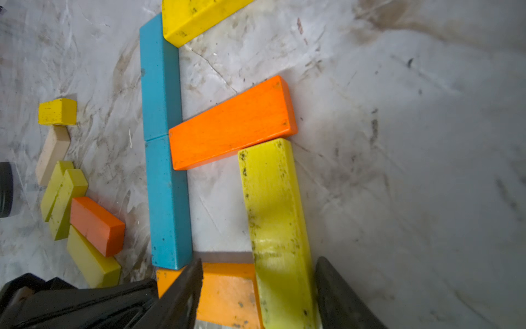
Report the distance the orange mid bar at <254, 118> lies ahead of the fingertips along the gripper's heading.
3.7 cm
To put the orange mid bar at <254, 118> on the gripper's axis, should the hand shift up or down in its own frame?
up
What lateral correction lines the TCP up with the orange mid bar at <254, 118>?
0.3 cm left
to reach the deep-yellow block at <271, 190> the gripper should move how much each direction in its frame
0.5 cm right, 3.5 cm up, 1.6 cm forward
